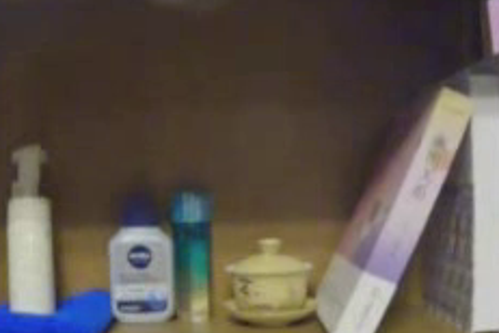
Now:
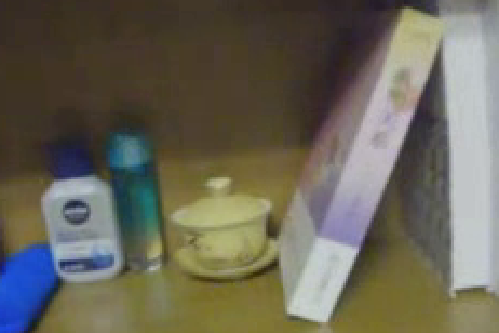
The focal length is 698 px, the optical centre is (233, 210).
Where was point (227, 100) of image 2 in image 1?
[279, 174]
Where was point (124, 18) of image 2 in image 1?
[197, 95]
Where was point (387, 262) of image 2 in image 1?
[414, 315]
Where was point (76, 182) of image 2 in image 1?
[142, 230]
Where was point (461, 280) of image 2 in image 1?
[479, 324]
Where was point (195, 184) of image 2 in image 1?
[247, 244]
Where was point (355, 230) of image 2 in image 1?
[394, 268]
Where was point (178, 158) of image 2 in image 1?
[232, 223]
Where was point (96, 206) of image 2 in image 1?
[157, 254]
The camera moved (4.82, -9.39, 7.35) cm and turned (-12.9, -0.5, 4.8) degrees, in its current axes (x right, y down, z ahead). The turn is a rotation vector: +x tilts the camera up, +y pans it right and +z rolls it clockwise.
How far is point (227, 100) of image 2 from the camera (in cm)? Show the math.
In image 1: (279, 174)
Lens distortion: too large to triangulate
Estimated depth ≈ 61.5 cm
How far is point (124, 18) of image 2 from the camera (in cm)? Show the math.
In image 1: (197, 95)
Lens distortion: too large to triangulate
Estimated depth ≈ 59.4 cm
